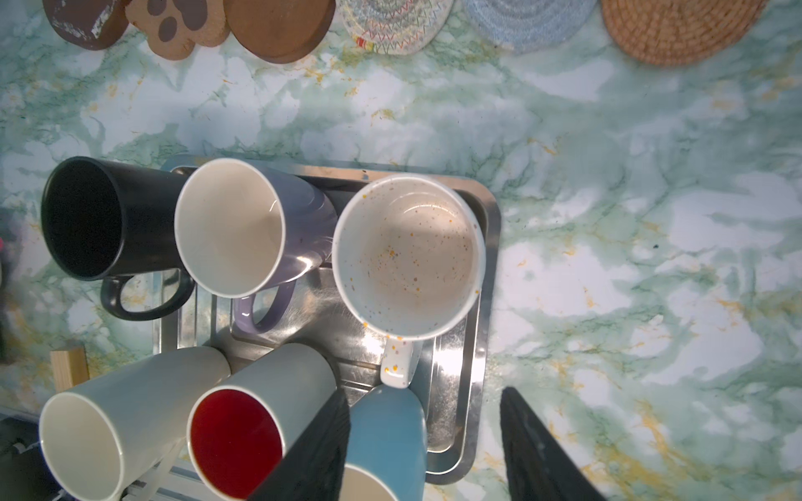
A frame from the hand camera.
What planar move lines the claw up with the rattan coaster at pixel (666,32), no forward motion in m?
Right 0.186m / up 0.128m
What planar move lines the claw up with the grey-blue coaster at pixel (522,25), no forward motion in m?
Right 0.082m / up 0.135m
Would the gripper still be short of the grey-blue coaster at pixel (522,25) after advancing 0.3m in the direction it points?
No
